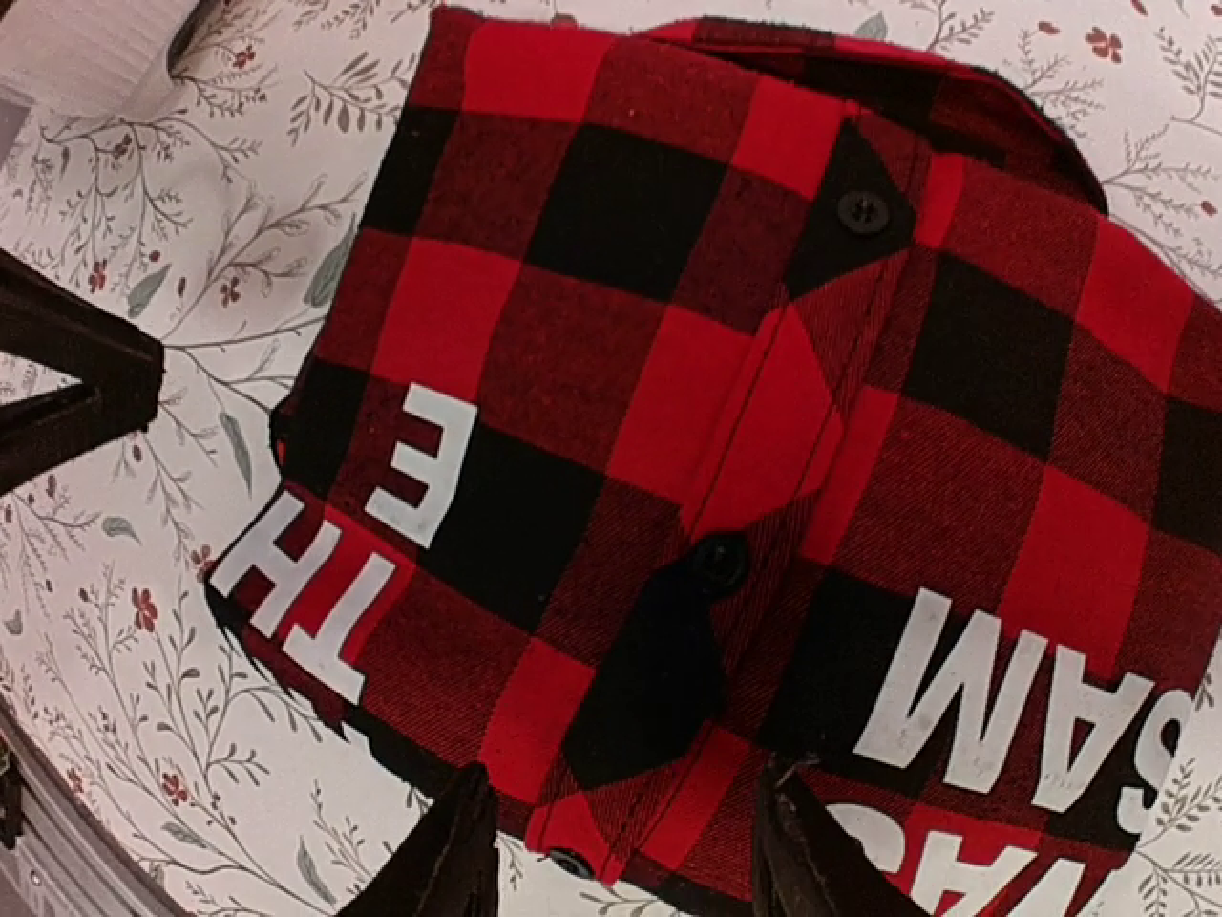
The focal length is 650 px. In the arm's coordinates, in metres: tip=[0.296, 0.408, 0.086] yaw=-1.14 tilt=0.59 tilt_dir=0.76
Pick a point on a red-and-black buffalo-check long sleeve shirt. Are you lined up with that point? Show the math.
Red-and-black buffalo-check long sleeve shirt: at (749, 411)
Spot straight below the gripper: (653, 733)
Gap right in the image ≈ 0.021 m
Gap up in the image ≈ 0.064 m
Image right, in the arm's axes = (cos(yaw), sin(yaw)) = (cos(-1.14), sin(-1.14)) = (0.418, -0.909)
Image up, in the arm's axes = (-sin(yaw), cos(yaw)) = (0.909, 0.418)
Move = gap right × image right + gap up × image up = 0.021 × (0.418, -0.909) + 0.064 × (0.909, 0.418) = (0.067, 0.008) m
Goal = tip + move = (0.296, 0.408) + (0.067, 0.008) = (0.363, 0.416) m
Length of the move = √(0.067² + 0.008²) = 0.067 m
Lined up (within 0.02 m)? 0.067 ≥ 0.02, so no
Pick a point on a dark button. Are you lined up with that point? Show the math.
Dark button: at (863, 211)
Spot straight below the gripper: (653, 733)
Gap right in the image ≈ 0.050 m
Gap up in the image ≈ 0.109 m
Image right, in the arm's axes = (cos(yaw), sin(yaw)) = (cos(-1.14), sin(-1.14)) = (0.418, -0.909)
Image up, in the arm's axes = (-sin(yaw), cos(yaw)) = (0.909, 0.418)
Move = gap right × image right + gap up × image up = 0.050 × (0.418, -0.909) + 0.109 × (0.909, 0.418) = (0.120, 0.000) m
Goal = tip + move = (0.296, 0.408) + (0.120, 0.000) = (0.416, 0.408) m
Length of the move = √(0.120² + 0.000²) = 0.120 m
Lined up (within 0.02 m)? 0.120 ≥ 0.02, so no
